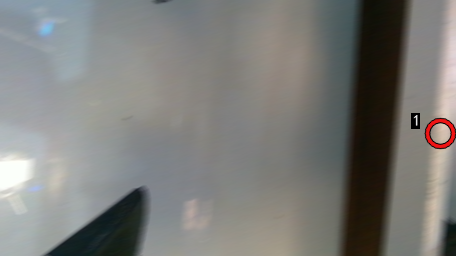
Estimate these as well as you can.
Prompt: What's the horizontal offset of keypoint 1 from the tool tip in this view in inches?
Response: 1.5 inches to the right

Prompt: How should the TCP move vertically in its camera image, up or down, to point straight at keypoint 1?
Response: up

